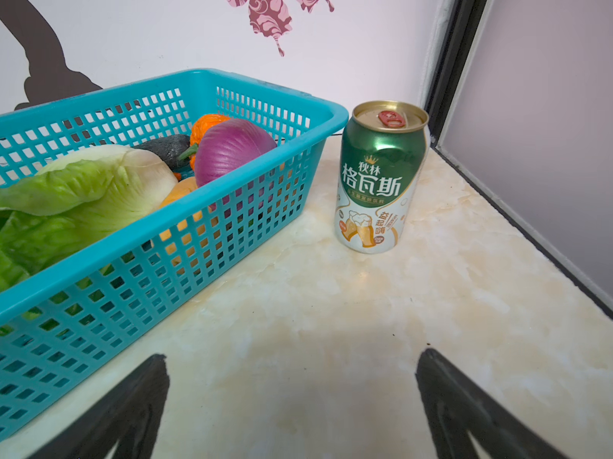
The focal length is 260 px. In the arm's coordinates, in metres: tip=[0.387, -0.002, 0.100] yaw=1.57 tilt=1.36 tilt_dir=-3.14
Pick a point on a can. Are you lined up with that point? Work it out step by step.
Can: at (382, 179)
Spot straight below the gripper: (296, 434)
Offset right in the image ~ 0.069 m
Offset up in the image ~ 0.119 m
Image right, in the arm's axes = (cos(yaw), sin(yaw)) = (cos(1.57), sin(1.57)) = (0.001, 1.000)
Image up, in the arm's axes = (-sin(yaw), cos(yaw)) = (-1.000, 0.001)
Move = offset right * image right + offset up * image up = 0.069 * (0.001, 1.000) + 0.119 * (-1.000, 0.001) = (-0.119, 0.069) m
Goal = tip + move = (0.387, -0.002) + (-0.119, 0.069) = (0.268, 0.067) m
Length of the move = sqrt((-0.119)**2 + 0.069**2) = 0.138 m
Lined up (within 0.02 m)? 0.138 >= 0.02, so no
